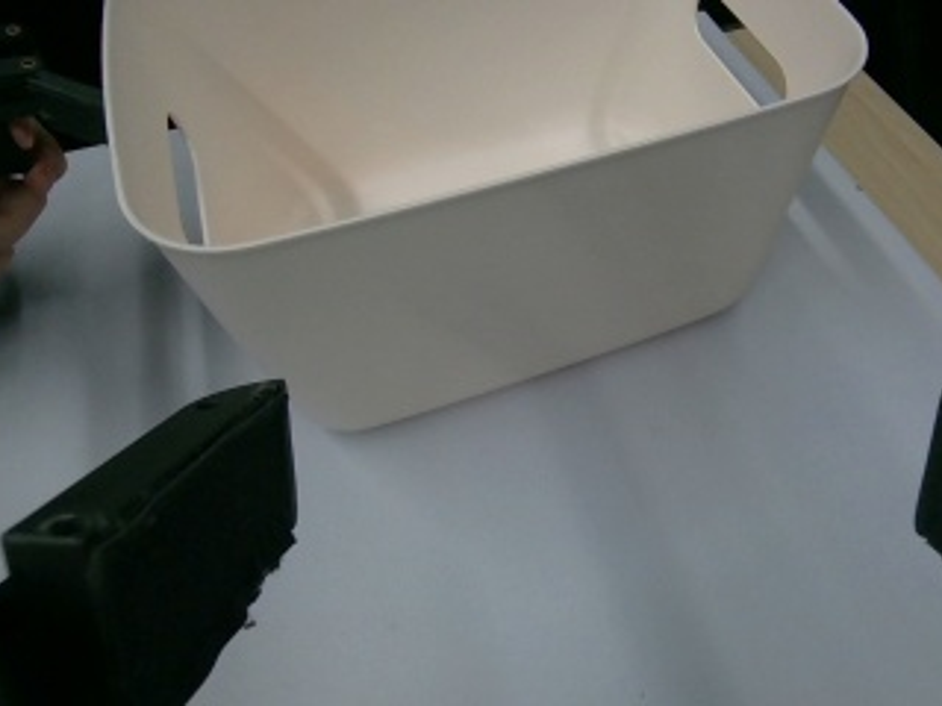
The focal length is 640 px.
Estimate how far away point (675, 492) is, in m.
0.296
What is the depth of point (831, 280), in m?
0.360
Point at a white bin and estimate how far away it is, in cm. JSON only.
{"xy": [522, 122], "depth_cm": 39.7}
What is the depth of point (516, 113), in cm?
39.1
